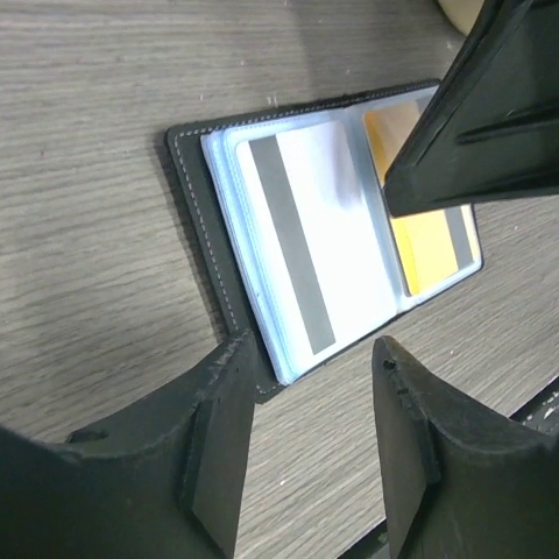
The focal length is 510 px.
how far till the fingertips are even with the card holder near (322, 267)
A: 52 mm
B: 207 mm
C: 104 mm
A
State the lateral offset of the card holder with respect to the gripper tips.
Right: 3 mm
